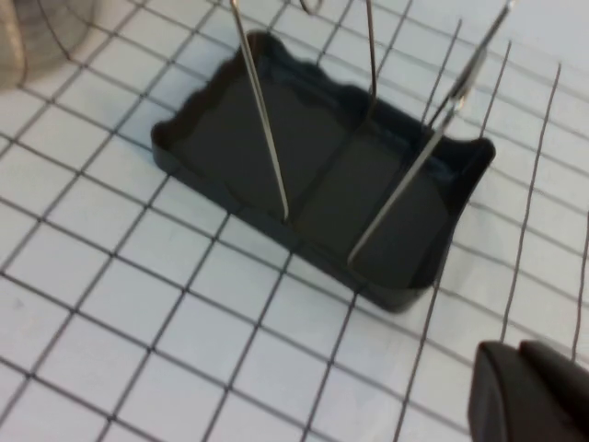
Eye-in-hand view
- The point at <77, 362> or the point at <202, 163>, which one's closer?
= point at <77, 362>
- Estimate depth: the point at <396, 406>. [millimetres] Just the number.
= 334
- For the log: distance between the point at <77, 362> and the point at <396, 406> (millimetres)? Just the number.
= 185
